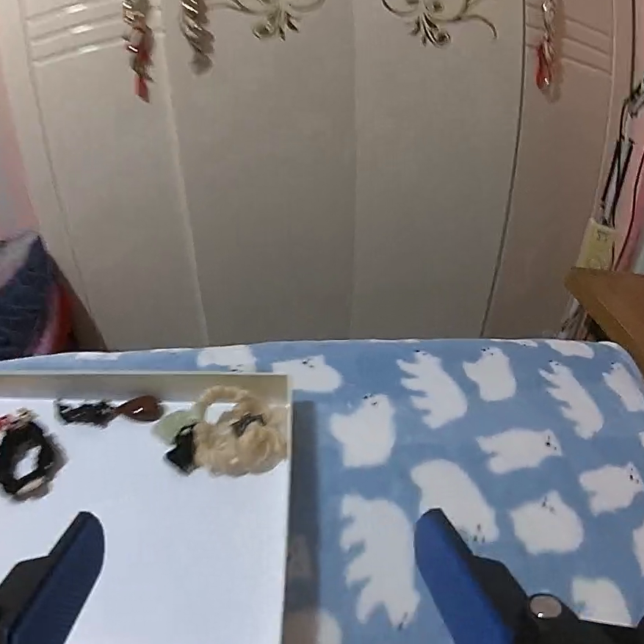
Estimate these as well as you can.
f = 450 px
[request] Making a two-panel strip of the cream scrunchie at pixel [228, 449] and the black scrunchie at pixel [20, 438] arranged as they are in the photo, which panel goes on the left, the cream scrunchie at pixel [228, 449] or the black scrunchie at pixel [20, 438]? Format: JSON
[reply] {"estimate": "the black scrunchie"}
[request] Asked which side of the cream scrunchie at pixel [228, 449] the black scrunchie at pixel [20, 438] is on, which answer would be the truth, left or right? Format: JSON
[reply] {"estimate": "left"}
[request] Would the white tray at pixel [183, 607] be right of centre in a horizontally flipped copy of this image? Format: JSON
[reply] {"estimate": "yes"}
